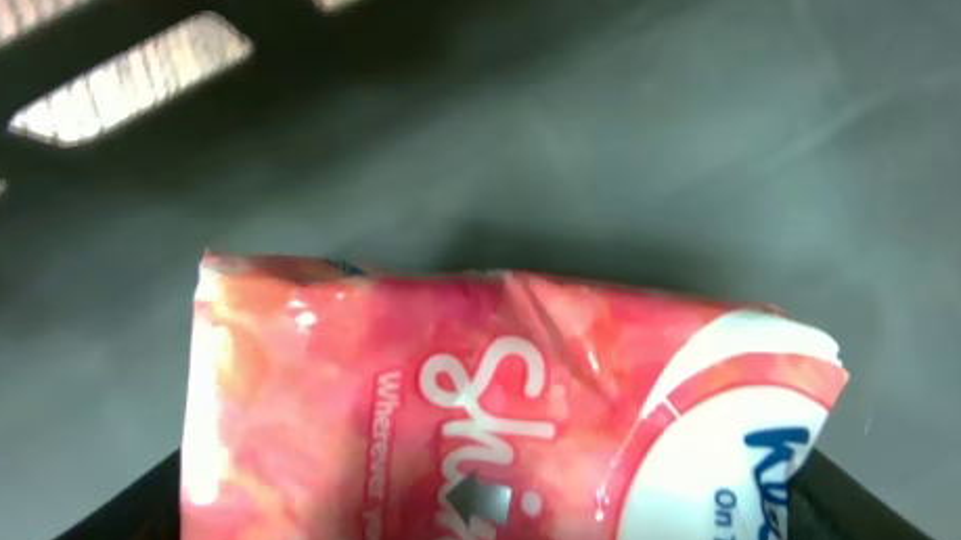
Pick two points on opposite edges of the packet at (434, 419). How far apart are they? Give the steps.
Real size ~ 6.4 cm
Edge pixels: (187, 411), (816, 432)
Size in pixels = sqrt((816 - 187)**2 + (432 - 411)**2) = 629 px
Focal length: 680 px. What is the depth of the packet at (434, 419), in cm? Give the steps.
Distance = focal length * real size / size in pixels = 680 * 6.4 / 629 = 6.9 cm
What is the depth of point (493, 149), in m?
0.102
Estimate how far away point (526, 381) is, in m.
0.069
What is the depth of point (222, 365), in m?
0.067
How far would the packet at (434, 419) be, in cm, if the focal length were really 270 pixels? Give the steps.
Distance = focal length * real size / size in pixels = 270 * 6.4 / 629 = 2.7 cm
